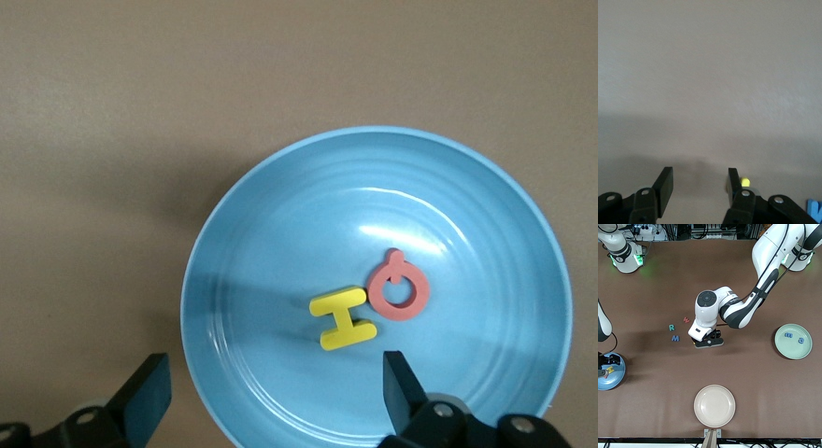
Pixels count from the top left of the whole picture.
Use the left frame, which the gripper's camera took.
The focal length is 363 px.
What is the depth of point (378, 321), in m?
0.20
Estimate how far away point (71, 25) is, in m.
0.20
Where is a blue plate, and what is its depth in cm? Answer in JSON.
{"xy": [486, 224], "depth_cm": 19.2}
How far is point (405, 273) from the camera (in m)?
0.20
